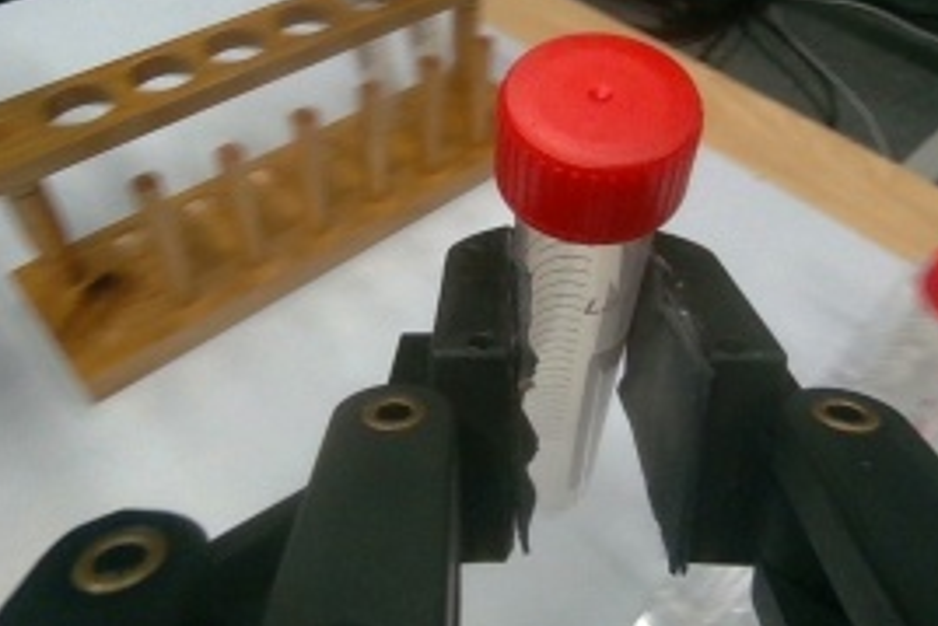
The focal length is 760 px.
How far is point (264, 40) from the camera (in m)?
0.293
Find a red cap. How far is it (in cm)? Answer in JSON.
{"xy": [600, 103], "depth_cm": 6.2}
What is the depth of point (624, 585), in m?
0.242
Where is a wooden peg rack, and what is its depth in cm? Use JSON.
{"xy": [138, 288], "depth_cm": 29.3}
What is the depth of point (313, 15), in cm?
31.1
